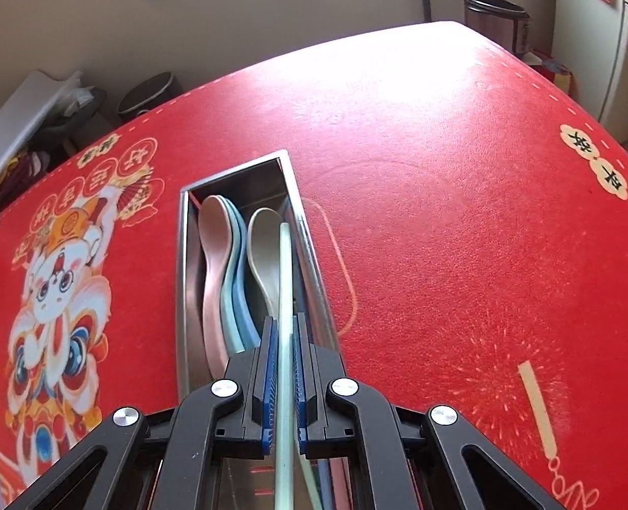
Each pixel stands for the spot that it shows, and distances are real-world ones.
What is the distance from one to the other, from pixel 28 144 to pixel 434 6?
162.3 centimetres

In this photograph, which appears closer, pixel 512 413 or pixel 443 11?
pixel 512 413

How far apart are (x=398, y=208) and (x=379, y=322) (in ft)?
0.313

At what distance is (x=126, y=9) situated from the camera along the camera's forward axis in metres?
0.697

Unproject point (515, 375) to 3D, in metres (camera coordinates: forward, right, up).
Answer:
(0.159, 0.130, -0.075)

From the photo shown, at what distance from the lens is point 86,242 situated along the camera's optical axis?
30.6 centimetres

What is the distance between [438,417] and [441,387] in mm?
124

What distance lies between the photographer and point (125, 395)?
20.0 cm

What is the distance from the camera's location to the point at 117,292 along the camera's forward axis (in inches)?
10.10

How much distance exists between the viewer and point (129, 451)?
4.7 cm

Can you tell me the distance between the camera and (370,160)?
0.275 m

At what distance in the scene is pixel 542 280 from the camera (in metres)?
0.185

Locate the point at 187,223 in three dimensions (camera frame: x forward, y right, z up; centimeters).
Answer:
(22.5, -9.6, 2.4)

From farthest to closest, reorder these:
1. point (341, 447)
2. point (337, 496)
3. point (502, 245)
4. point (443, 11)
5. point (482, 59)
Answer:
point (443, 11) → point (482, 59) → point (502, 245) → point (337, 496) → point (341, 447)

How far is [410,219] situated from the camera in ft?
0.770

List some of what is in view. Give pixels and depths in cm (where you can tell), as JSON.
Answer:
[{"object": "metal tray", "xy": [185, 271], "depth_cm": 20.2}, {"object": "pale green chopstick", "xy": [285, 281]}, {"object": "beige spoon", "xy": [264, 240], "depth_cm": 22.3}]

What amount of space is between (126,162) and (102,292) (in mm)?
215

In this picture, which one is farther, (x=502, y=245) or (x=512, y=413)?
(x=502, y=245)
